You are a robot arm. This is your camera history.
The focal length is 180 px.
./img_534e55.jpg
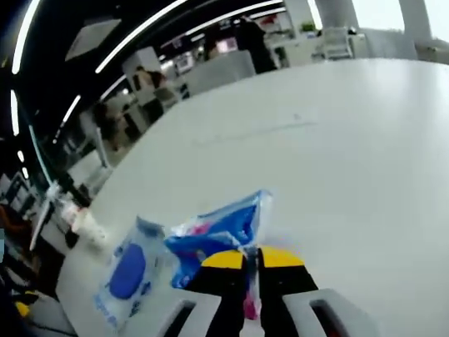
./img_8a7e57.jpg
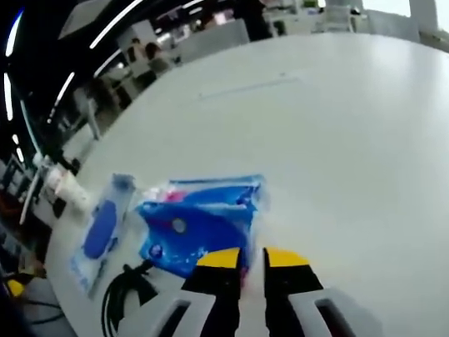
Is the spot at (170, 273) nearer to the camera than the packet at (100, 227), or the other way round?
spot at (170, 273)
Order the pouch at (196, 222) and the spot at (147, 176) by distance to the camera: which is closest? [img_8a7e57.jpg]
pouch at (196, 222)
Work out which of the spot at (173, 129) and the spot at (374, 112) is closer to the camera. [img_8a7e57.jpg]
spot at (374, 112)
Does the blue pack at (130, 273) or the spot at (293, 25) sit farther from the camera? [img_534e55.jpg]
spot at (293, 25)
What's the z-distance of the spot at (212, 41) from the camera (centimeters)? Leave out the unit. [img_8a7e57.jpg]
85.3
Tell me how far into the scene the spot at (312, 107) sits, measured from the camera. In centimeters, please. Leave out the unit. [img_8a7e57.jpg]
22.5
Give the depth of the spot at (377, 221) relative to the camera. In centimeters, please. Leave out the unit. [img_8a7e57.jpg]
10.1
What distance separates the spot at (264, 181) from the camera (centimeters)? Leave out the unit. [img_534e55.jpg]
26.4
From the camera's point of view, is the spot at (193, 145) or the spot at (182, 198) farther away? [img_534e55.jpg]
spot at (193, 145)
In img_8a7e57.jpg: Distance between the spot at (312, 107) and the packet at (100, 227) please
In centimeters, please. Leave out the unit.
37.8
